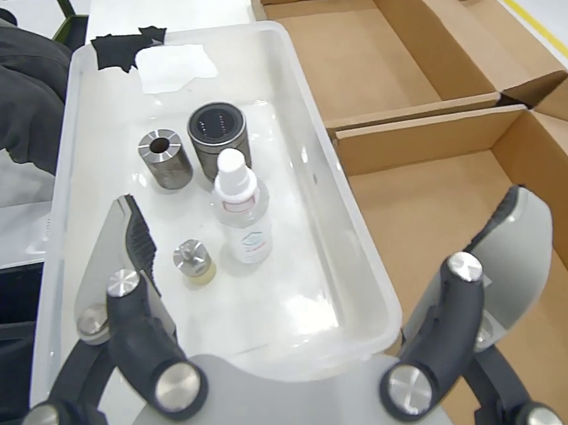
If the only one of the white-capped bottle at 242,198 and the grey metal cylinder at 161,151 left unmoved is the one nearest the lens, is the white-capped bottle at 242,198 left unmoved?
=> yes
Which image half, left or right, should the arm drop a lid in so it shares a side with the grey metal cylinder at 161,151?
=> left
A gripper starting at the camera moves straight at a fixed speed. Which of the white-capped bottle at 242,198 or the grey metal cylinder at 161,151 takes less time to reach?
=> the white-capped bottle
